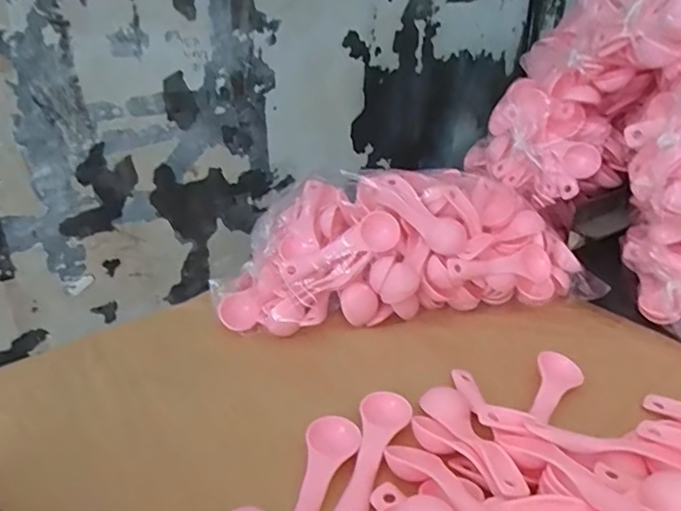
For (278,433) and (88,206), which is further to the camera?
(88,206)

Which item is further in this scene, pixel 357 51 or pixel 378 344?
pixel 357 51

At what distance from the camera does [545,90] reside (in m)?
0.565

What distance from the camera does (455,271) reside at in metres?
0.481

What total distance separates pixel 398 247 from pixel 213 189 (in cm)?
61.8

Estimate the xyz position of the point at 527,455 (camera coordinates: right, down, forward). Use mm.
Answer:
(114, 122, 333)

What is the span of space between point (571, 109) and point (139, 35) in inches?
26.90

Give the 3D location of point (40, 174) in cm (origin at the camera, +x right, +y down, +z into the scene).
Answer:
(-47.3, -12.7, 86.0)

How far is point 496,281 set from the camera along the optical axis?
1.671ft

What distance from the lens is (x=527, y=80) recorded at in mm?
599

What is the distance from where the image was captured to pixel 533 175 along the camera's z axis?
60.1cm

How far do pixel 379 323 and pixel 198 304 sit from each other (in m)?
0.167

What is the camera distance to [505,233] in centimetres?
52.5

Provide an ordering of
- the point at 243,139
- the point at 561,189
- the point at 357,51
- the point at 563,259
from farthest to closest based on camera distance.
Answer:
the point at 357,51
the point at 243,139
the point at 561,189
the point at 563,259

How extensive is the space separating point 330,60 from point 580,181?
67.6 centimetres

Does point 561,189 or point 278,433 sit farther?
point 561,189

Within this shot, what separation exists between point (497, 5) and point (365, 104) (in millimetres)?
480

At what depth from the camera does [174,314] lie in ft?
1.612

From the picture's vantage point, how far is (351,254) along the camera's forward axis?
48.2 centimetres

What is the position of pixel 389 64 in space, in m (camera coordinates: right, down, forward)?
(0.109, -0.421, 1.204)

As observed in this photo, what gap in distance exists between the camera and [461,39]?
4.343 ft

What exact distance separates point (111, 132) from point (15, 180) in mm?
165

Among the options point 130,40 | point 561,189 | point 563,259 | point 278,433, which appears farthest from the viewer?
point 130,40
